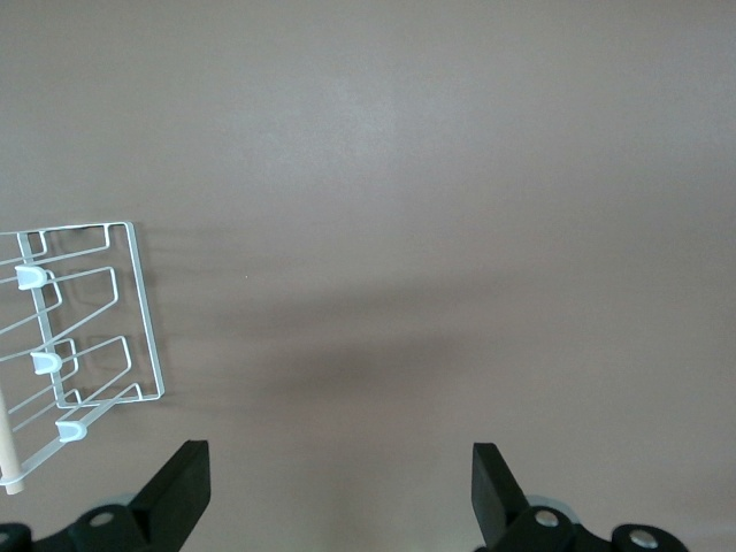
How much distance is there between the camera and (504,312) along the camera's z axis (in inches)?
22.15

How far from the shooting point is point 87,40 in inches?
19.42

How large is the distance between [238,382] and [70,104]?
38.1 centimetres

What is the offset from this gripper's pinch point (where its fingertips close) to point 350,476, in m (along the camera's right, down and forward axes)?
(-0.019, 0.202, 0.437)

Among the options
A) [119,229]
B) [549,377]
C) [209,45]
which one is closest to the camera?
[209,45]

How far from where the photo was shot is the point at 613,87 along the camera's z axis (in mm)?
515

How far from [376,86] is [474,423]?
44.0 centimetres

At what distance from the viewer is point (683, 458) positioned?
1.993 ft

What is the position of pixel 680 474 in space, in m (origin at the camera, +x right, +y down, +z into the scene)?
(0.427, 0.268, 0.612)

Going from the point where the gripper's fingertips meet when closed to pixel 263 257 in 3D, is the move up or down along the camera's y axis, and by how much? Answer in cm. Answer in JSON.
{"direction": "up", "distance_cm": 9.2}

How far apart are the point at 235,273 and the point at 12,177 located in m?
0.279

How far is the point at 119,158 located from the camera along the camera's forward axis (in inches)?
20.37

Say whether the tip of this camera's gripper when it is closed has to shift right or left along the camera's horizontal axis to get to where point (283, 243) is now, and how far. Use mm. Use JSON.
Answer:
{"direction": "left", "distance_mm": 96}

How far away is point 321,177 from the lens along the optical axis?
20.74 inches

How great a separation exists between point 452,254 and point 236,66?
1.091 ft

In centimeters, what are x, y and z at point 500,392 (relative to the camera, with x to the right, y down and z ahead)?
(16.9, 14.6, 58.3)

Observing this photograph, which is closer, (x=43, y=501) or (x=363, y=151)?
(x=363, y=151)

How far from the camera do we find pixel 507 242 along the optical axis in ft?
1.791

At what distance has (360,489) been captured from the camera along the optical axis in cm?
60.5

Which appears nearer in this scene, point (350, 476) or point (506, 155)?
point (506, 155)

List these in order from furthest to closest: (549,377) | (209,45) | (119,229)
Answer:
(549,377) > (119,229) > (209,45)

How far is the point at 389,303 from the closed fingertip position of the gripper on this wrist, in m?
0.396

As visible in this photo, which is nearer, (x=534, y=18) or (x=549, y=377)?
(x=534, y=18)

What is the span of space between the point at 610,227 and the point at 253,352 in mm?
471

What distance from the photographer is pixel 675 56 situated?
20.06 inches

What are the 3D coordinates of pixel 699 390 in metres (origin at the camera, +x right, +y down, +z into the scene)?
(0.438, 0.146, 0.589)

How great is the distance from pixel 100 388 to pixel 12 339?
12.2cm
